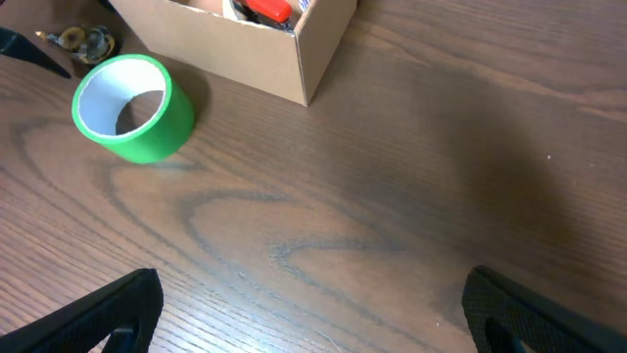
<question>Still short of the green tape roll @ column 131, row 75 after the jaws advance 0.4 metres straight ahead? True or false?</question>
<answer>False</answer>
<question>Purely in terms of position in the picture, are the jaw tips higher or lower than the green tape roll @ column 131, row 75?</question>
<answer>The jaw tips are lower in the picture.</answer>
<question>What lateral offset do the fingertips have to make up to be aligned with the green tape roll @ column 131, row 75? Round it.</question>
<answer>About 7 inches left, I think.</answer>
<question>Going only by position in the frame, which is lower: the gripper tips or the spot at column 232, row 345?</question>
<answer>In the frame, the spot at column 232, row 345 appears lower than the gripper tips.</answer>
